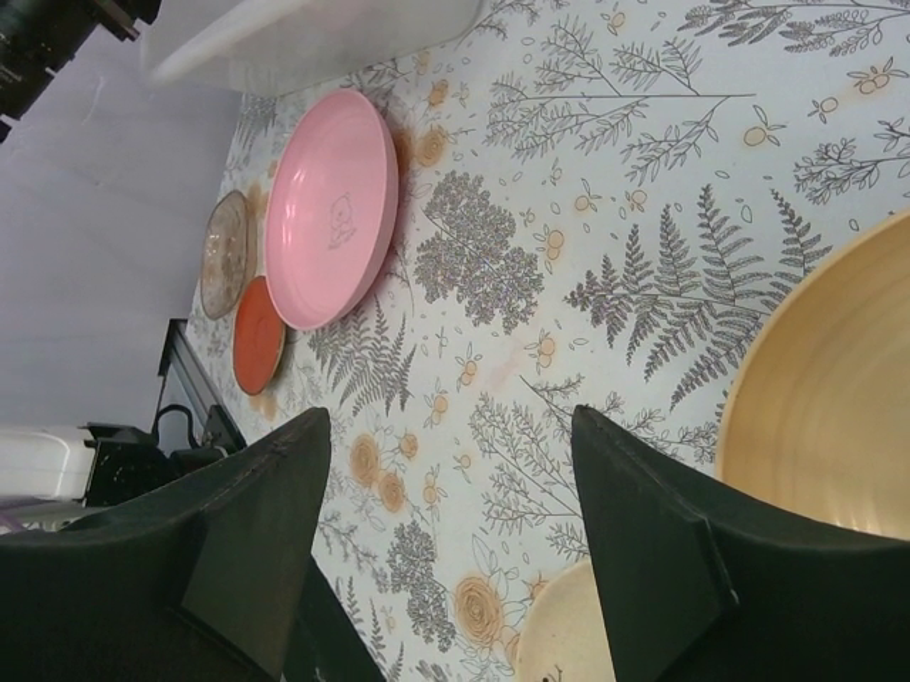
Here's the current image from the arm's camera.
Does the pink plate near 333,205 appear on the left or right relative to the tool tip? Left.
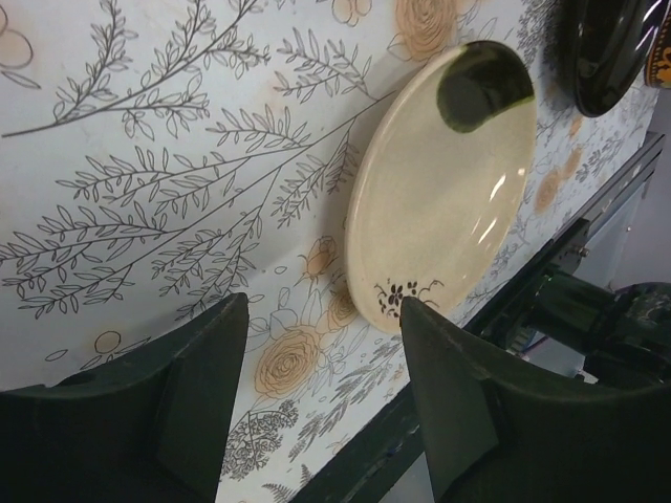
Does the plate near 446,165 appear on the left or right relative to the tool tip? Right.
